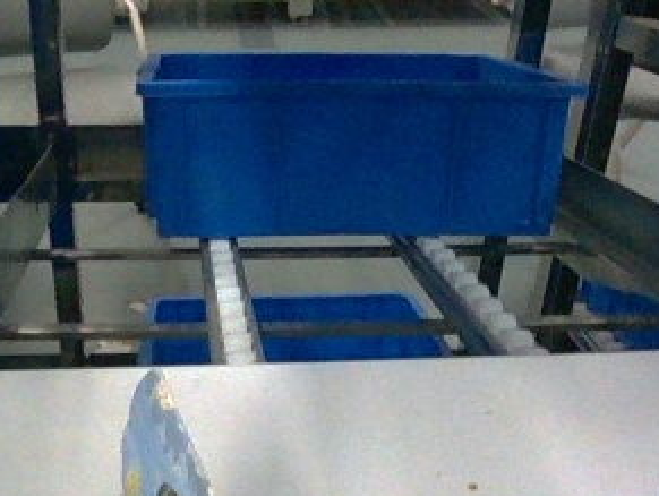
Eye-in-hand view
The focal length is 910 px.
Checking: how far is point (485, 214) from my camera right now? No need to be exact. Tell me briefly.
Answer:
The camera is 1010 mm from point (485, 214).
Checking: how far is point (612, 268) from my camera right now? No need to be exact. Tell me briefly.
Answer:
The camera is 1027 mm from point (612, 268).
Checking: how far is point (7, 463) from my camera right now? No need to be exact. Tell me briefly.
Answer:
The camera is 482 mm from point (7, 463).
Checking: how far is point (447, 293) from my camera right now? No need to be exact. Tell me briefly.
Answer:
The camera is 892 mm from point (447, 293).
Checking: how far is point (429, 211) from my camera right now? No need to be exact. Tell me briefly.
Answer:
The camera is 999 mm from point (429, 211).
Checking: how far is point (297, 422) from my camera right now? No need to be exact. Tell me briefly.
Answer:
The camera is 535 mm from point (297, 422).
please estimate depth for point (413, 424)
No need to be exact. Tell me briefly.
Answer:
541 mm from the camera.
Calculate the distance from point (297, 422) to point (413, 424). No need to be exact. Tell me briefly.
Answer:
Roughly 67 mm in a straight line.
